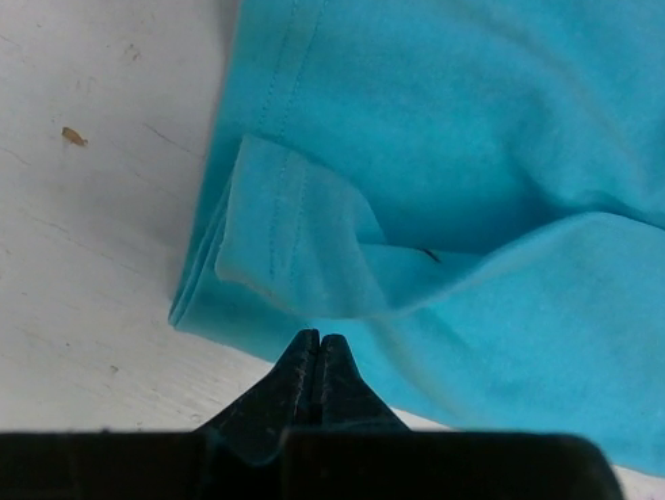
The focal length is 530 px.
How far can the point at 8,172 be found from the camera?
155 millimetres

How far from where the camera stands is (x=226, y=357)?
18.3 centimetres

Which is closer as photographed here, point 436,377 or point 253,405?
point 253,405

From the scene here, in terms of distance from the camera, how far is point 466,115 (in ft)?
0.508

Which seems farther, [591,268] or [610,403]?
[610,403]

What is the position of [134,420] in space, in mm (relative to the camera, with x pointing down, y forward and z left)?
(63, 193, 73)

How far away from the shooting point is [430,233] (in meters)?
0.168

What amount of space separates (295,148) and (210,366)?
82mm

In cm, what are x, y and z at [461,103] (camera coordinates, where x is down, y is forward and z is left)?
(-4.1, 15.3, -3.7)

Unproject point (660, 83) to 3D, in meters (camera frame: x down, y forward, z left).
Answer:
(-0.047, 0.152, -0.093)

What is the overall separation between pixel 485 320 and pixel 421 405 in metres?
0.041

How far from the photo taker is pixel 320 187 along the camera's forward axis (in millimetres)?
152

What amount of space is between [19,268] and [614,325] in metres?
0.199

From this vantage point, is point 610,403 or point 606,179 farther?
point 610,403

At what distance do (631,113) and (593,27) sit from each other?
2.8cm

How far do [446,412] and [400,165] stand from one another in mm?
95

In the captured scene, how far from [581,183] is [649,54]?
38mm

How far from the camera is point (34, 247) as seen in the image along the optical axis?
0.164 metres

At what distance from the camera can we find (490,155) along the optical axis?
0.523 ft

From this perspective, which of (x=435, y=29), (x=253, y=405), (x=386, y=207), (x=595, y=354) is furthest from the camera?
(x=595, y=354)

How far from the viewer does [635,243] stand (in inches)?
6.68

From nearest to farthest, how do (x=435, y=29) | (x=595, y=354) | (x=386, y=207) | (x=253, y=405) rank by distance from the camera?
(x=253, y=405) < (x=435, y=29) < (x=386, y=207) < (x=595, y=354)

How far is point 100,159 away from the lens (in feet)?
0.505
